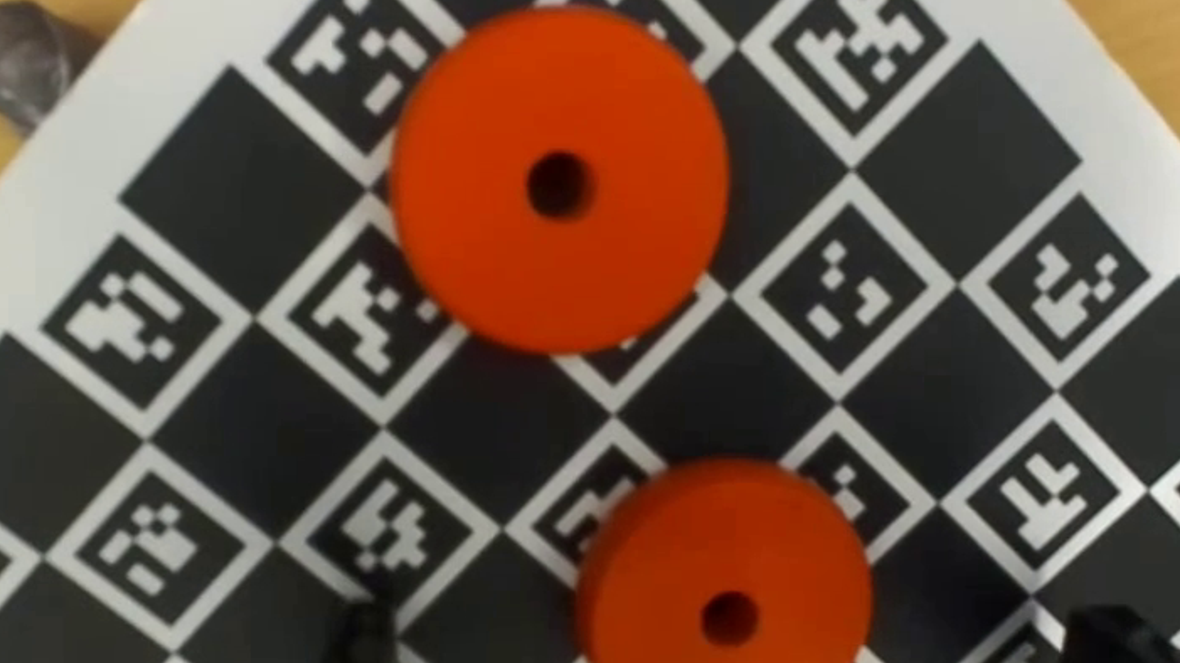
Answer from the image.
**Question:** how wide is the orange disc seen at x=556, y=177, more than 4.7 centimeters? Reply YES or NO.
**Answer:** NO.

